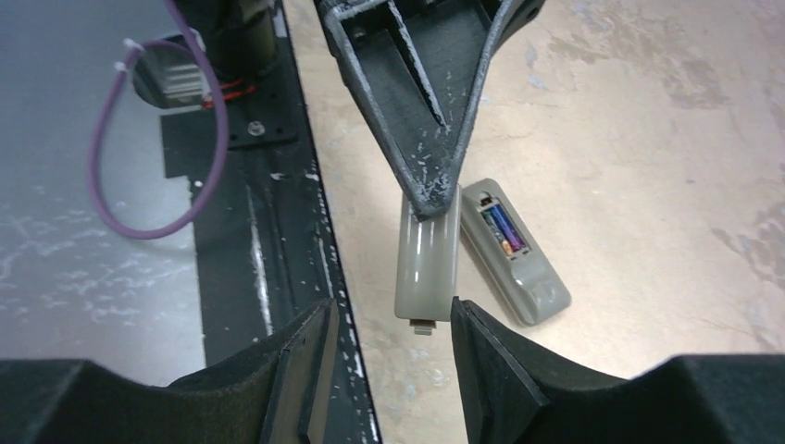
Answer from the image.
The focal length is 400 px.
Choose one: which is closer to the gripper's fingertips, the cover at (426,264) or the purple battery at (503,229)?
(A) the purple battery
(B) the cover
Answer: B
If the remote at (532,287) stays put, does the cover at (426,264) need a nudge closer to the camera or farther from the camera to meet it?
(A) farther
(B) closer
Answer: A
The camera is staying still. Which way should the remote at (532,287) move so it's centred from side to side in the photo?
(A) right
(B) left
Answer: B
